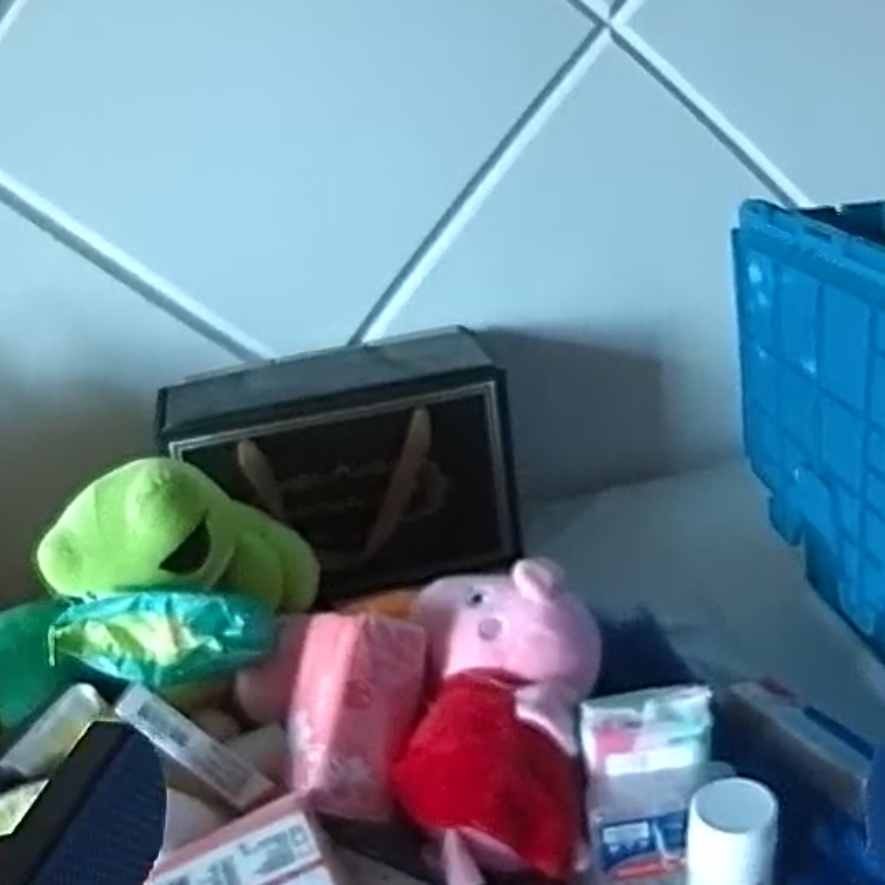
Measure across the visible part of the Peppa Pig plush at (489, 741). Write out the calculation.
Real size: about 9.4 cm
Edges: (409, 733), (575, 750)
Apparent size = sqrt((575 - 409)^2 + (750 - 733)^2) = 167 px
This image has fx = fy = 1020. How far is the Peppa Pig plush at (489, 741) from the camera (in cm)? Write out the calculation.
Distance from the camera = focal length * real size / apparent size = 1020 * 9.4 / 167 = 57.4 cm
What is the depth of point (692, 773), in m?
0.544
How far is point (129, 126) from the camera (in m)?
0.776
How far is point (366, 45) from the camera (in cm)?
80.7
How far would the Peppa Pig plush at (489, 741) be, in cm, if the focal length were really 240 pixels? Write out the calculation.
Distance from the camera = focal length * real size / apparent size = 240 * 9.4 / 167 = 13.5 cm
